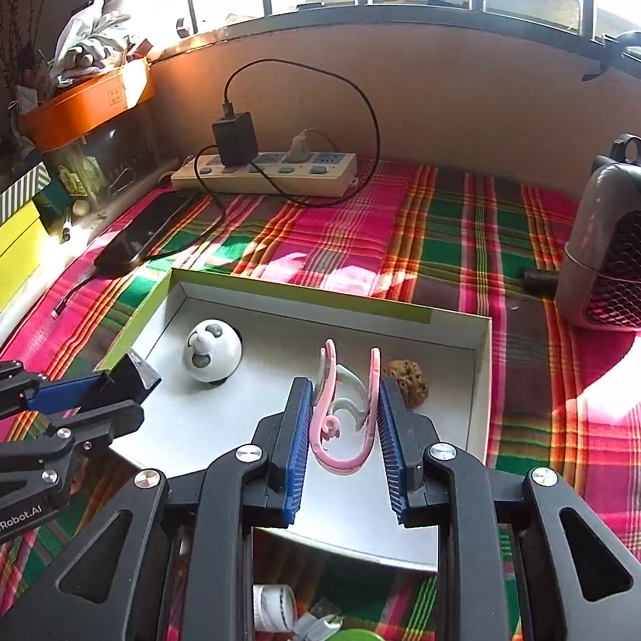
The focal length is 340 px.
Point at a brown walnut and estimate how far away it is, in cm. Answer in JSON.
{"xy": [412, 380], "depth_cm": 18.2}
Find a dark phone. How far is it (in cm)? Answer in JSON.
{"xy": [151, 232], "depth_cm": 33.7}
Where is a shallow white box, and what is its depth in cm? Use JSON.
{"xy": [481, 391], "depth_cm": 17.8}
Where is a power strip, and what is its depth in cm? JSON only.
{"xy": [271, 169], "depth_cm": 38.2}
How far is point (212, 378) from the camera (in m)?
0.21
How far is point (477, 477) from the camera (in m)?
0.07
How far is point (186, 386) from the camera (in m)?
0.21
